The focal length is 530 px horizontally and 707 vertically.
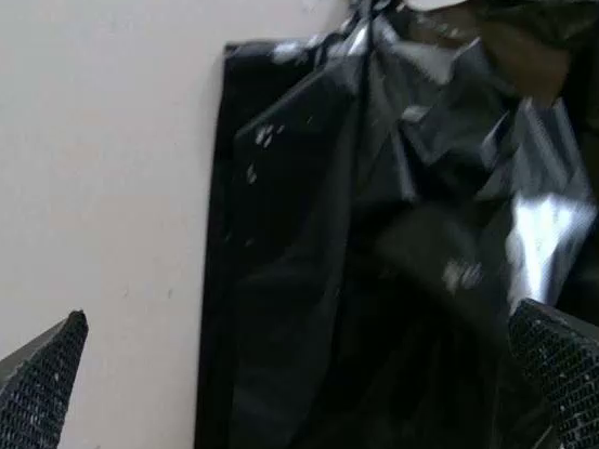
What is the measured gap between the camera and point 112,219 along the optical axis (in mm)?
408

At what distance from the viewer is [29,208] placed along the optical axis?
1.275 feet

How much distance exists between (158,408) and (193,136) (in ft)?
0.559

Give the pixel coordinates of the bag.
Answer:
(430, 240)

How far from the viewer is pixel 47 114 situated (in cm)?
39.3

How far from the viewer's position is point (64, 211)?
1.302 ft

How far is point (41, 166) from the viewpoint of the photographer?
0.391 metres

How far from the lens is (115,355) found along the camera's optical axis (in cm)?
41.4

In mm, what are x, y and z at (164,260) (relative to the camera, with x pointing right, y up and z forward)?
(-110, -22, 420)

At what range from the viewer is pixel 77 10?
39.8cm

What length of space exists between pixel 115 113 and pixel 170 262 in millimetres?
98

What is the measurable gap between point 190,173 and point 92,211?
0.080m

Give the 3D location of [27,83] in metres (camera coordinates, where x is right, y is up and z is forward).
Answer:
(-0.207, 0.081, 0.390)

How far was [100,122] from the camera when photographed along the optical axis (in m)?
0.404
